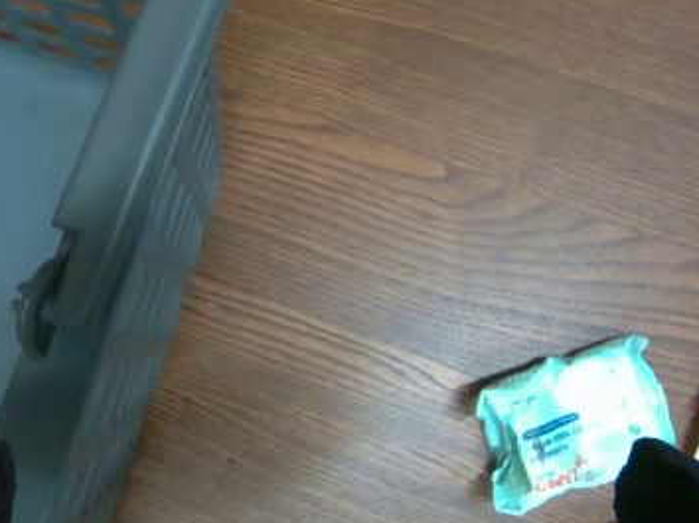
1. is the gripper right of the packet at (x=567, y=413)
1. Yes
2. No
2
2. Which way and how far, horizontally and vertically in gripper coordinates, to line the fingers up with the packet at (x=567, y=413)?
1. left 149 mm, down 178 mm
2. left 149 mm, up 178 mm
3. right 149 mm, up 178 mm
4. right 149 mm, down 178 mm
4
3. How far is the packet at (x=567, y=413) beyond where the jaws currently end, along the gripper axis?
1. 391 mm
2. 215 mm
2
